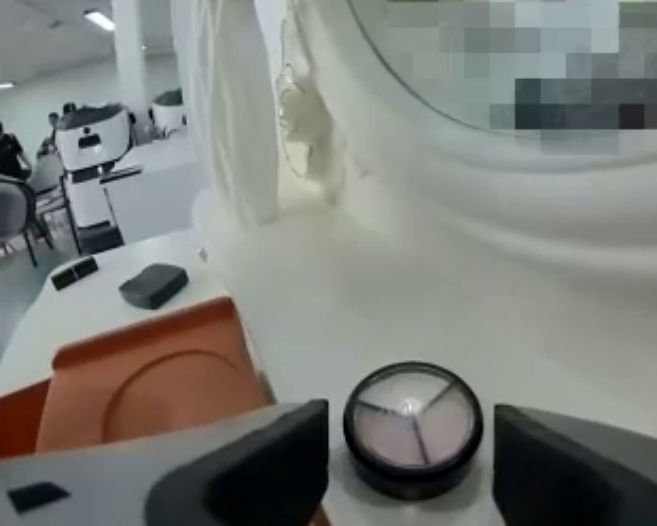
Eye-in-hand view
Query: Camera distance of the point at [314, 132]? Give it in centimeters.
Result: 29.8
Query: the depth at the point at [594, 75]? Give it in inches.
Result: 4.0
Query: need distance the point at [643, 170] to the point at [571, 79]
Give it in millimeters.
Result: 83
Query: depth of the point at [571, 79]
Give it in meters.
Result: 0.112
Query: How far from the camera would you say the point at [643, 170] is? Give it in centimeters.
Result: 6.3
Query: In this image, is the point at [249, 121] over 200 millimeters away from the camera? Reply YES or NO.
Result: YES
